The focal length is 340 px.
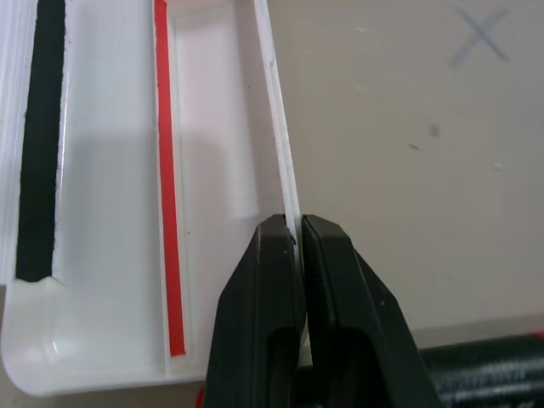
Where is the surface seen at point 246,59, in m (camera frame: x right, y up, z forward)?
(-0.010, 0.056, 0.129)

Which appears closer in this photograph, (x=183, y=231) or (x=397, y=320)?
(x=397, y=320)

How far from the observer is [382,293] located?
65 millimetres

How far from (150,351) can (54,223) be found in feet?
0.184

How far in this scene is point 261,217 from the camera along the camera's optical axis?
11.2 centimetres

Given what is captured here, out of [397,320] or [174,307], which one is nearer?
[397,320]

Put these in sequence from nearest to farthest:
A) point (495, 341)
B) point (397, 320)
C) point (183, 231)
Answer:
point (397, 320) → point (495, 341) → point (183, 231)

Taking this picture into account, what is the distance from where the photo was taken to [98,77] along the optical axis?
129 millimetres

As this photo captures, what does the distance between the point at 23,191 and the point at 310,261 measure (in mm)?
101

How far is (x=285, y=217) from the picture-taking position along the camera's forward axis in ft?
0.298

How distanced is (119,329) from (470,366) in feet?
0.321

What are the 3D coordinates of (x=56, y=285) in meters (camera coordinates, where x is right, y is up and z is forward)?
(-0.072, -0.027, 0.110)

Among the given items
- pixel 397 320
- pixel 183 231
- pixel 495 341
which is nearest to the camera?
pixel 397 320

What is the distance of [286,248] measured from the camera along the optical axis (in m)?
0.074

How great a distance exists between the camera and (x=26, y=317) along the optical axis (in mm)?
105

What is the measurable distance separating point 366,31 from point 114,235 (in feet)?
0.389

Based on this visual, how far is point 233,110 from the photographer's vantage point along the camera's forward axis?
124 mm

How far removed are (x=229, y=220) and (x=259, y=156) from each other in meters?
0.025

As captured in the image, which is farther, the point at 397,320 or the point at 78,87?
the point at 78,87

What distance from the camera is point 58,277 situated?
0.365ft

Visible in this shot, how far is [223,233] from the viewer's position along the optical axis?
0.110 m

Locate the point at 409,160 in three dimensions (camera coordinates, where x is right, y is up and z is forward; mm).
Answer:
(46, 15, 111)
